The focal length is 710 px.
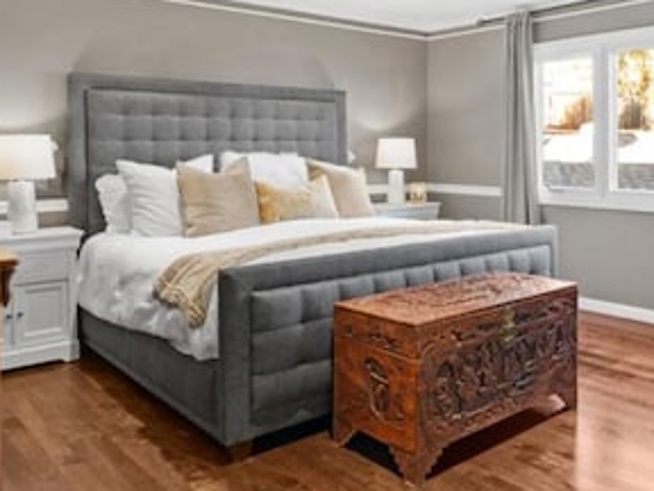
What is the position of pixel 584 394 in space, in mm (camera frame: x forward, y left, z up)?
(3455, -1291, -745)

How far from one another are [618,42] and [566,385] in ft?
8.89

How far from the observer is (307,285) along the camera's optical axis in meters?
3.06

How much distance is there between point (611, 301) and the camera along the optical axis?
492cm

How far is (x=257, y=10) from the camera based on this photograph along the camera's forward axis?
17.6 ft

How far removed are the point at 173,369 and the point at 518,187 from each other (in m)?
3.10

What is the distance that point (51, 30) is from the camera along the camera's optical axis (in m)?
4.64

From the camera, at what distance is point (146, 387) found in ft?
12.0

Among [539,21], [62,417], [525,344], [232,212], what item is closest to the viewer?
[525,344]

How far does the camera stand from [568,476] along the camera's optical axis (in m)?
2.64

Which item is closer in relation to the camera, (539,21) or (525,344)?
(525,344)

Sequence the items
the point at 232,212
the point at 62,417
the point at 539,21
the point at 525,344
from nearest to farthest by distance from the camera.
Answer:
the point at 525,344 < the point at 62,417 < the point at 232,212 < the point at 539,21

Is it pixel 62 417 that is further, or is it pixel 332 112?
pixel 332 112

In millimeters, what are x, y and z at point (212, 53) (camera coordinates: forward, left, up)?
(5225, 800, 1396)

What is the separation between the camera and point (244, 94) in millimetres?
5253

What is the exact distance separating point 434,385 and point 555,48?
340 centimetres

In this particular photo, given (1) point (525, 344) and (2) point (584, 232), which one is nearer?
(1) point (525, 344)

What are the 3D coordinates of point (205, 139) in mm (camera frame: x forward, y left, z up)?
(5115, 812, 750)

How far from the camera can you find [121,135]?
4.81 metres

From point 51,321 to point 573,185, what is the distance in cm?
358

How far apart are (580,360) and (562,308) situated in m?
0.96

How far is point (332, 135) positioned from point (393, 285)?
259 cm

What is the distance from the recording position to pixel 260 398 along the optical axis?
298 centimetres
